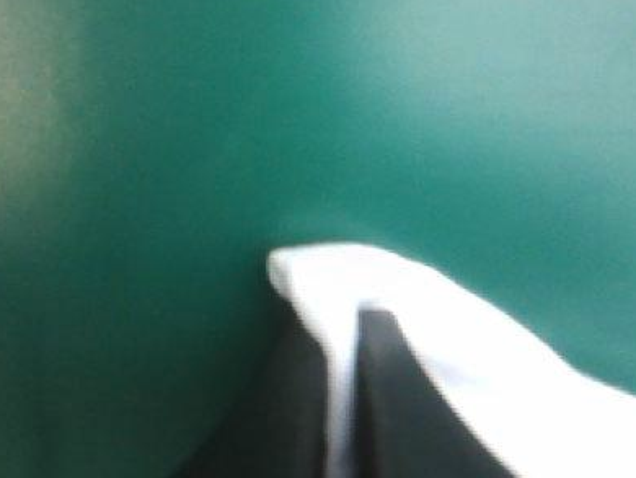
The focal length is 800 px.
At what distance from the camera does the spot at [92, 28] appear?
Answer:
roughly 3.6 inches
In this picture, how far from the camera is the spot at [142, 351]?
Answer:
roughly 4.4 inches
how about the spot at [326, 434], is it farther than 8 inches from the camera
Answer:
no
